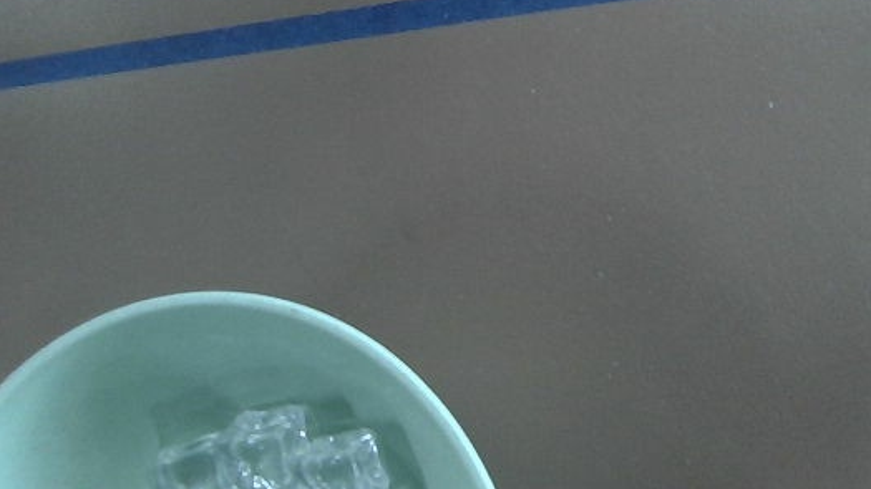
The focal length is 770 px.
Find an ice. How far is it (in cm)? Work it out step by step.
Position in the image: (344, 471)
Opposite edges: (309, 484), (384, 469)
Size in pixels = √((384 − 309)² + (484 − 469)²) = 76 px
Physical size ≈ 2.1 cm
Distance = focal length × physical size ÷ size in pixels = 770 × 2.1 ÷ 76 = 21.3 cm
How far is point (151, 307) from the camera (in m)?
0.188
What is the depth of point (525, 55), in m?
0.224
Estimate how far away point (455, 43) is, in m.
0.229
